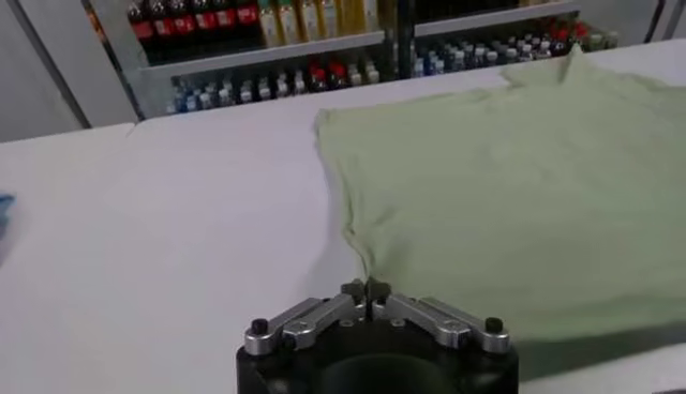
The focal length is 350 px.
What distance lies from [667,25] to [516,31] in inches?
20.11

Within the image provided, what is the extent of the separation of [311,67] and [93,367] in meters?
1.331

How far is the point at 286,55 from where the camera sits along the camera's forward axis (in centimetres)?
129.3

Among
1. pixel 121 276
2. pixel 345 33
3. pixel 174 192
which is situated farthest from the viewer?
pixel 345 33

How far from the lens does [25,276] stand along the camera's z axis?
0.382 metres

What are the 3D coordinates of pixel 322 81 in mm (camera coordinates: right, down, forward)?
(-83, -471, 1379)

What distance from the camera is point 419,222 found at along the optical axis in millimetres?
380

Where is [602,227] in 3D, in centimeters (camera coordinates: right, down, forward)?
(25.6, 2.4, 34.5)

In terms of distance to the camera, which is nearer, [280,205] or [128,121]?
[280,205]

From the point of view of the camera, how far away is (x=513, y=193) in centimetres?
39.8

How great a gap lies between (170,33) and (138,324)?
121.0 cm

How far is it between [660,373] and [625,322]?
1.45 inches

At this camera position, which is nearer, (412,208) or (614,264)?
(614,264)

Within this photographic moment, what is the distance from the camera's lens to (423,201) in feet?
1.326

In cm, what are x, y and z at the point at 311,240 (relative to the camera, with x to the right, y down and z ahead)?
(-3.4, 4.0, 37.8)

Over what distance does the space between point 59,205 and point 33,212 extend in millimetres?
30

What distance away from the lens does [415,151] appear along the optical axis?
0.488 meters

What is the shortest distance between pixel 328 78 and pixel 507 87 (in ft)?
2.976

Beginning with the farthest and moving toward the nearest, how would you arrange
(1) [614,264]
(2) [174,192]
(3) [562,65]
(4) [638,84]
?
(3) [562,65]
(4) [638,84]
(2) [174,192]
(1) [614,264]

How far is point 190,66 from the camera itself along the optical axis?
4.174 ft

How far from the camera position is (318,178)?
464 millimetres

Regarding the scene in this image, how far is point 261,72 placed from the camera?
1.538 meters

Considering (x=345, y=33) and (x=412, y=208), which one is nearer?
(x=412, y=208)
